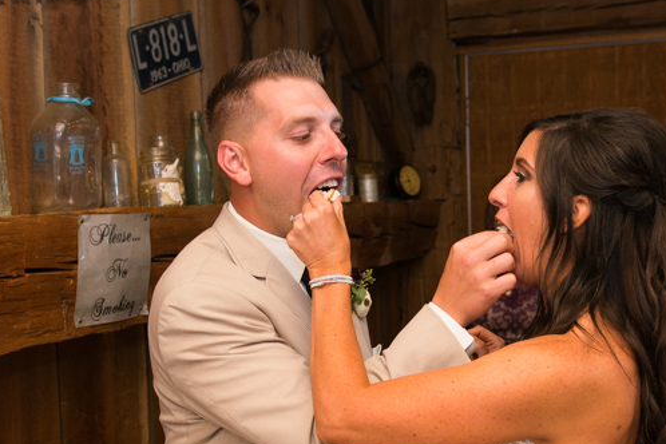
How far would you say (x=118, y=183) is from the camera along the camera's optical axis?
6.89 feet

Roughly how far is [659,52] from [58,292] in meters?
2.95

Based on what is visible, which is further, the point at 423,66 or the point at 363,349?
the point at 423,66

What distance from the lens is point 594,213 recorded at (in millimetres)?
1446

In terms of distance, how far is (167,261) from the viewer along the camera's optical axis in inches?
78.5

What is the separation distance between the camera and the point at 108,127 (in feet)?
7.06

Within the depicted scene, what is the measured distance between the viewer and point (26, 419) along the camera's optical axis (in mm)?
1859

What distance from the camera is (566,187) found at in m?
1.46

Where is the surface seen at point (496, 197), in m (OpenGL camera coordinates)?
(0.27, 0.04, -1.55)

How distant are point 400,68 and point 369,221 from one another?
1.24 m

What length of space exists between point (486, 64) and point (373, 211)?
1300 mm

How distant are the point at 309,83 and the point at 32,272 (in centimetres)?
57

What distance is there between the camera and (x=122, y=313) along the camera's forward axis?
1.86 m

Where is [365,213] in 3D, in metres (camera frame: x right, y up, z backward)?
(0.10, 0.03, -2.98)

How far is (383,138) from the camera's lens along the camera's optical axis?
373cm

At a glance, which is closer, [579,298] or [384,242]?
[579,298]

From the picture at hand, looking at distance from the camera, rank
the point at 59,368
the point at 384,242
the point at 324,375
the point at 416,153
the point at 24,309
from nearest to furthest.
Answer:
1. the point at 324,375
2. the point at 24,309
3. the point at 59,368
4. the point at 384,242
5. the point at 416,153

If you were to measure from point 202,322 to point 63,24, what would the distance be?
0.87 m

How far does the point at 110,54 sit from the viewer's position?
215 cm

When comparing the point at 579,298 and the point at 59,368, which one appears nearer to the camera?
the point at 579,298

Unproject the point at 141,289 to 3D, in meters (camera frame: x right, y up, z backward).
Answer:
(-0.38, -0.14, -1.91)

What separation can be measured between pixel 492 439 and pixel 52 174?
996mm

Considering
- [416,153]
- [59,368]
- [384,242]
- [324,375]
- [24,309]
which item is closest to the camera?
[324,375]
